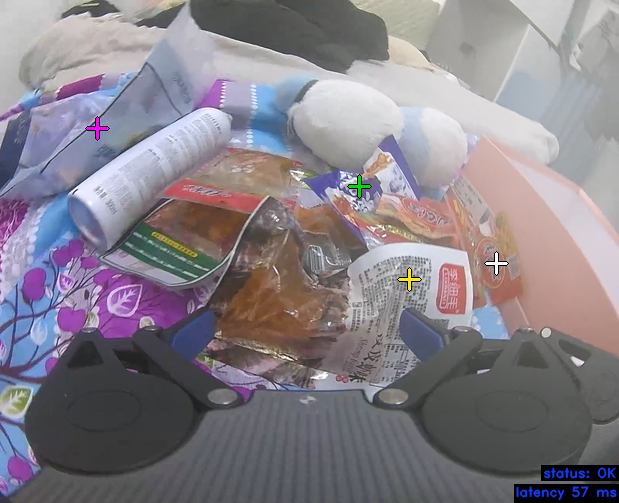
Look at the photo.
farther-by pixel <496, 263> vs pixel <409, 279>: 9 centimetres
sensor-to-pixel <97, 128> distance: 18 centimetres
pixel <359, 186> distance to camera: 26 centimetres
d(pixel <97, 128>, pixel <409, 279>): 26 centimetres
